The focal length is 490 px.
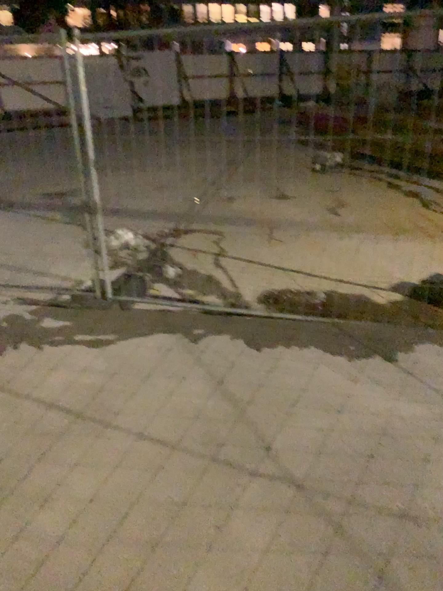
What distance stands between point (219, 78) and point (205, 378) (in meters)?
1.76

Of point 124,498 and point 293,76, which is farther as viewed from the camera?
point 293,76

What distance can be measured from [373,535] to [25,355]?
2.33 meters

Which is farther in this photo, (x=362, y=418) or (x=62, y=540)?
(x=362, y=418)

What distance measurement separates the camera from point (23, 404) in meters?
2.60

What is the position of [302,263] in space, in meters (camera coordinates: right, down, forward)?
(0.76, -0.24, 4.55)

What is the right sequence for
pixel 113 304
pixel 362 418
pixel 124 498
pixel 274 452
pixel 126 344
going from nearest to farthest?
pixel 124 498, pixel 274 452, pixel 362 418, pixel 126 344, pixel 113 304

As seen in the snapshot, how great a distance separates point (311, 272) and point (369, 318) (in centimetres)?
100

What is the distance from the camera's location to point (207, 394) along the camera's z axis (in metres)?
2.54

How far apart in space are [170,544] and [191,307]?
2160mm

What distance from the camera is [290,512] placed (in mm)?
1794

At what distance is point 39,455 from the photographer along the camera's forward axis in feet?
7.19

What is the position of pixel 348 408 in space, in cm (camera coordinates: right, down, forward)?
(61, 57, 236)

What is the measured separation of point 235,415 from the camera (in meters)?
2.36

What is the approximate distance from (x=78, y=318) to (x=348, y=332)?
1932 mm

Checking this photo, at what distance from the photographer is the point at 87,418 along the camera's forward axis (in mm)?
2430

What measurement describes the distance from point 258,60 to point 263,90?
6.4 inches

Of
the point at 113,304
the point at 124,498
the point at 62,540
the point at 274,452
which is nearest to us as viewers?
the point at 62,540

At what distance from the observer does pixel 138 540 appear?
1723 millimetres

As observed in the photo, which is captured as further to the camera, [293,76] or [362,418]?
[293,76]

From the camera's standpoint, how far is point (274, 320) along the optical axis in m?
3.33

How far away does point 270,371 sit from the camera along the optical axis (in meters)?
2.70

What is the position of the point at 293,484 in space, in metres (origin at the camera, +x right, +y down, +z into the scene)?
(0.28, 0.77, 1.92)
